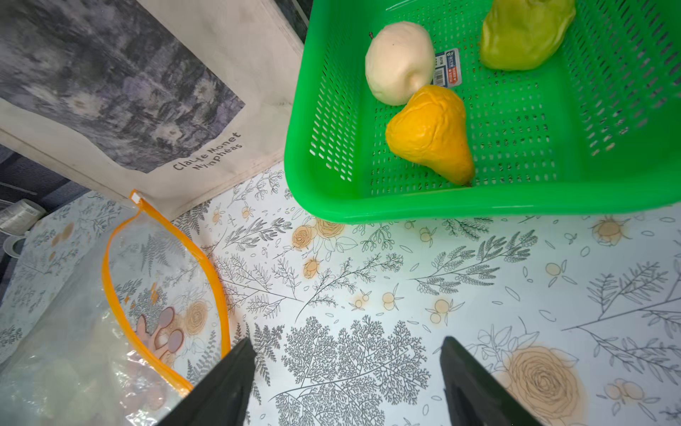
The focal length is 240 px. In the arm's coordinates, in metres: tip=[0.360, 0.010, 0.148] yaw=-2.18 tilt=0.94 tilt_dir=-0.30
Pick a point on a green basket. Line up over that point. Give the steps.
Green basket: pixel (575, 125)
Spot straight below the gripper: (403, 338)
Error right in the picture ≈ 0.164 m
Error up in the picture ≈ 0.160 m
Picture right, in the arm's axes = (cos(yaw), sin(yaw)) = (cos(-2.18), sin(-2.18)) = (-0.572, -0.820)
Picture up, in the arm's axes = (-sin(yaw), cos(yaw)) = (0.820, -0.572)
Move = error right · picture right + error up · picture up = 0.164 · (-0.572, -0.820) + 0.160 · (0.820, -0.572) = (0.037, -0.226) m
New position = tip + move = (0.360, 0.010) + (0.037, -0.226) = (0.397, -0.216) m
Length of the move = √(0.037² + (-0.226)²) = 0.229 m
Lined up already (within 0.02 m)? 0.229 ≥ 0.02, so no
